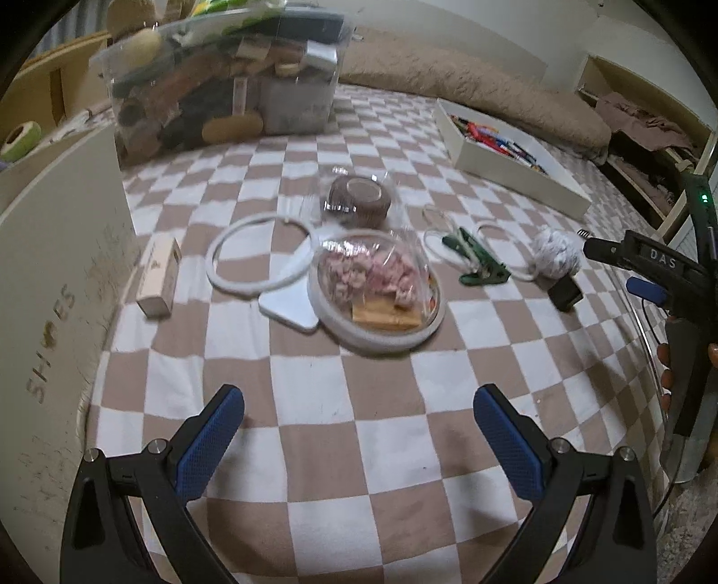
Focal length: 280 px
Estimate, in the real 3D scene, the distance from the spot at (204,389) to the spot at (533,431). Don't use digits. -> Fifteen centimetres.
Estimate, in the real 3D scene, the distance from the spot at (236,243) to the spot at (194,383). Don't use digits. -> Eleven centimetres.
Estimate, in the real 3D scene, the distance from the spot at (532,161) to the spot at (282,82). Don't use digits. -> Fifty-three centimetres.
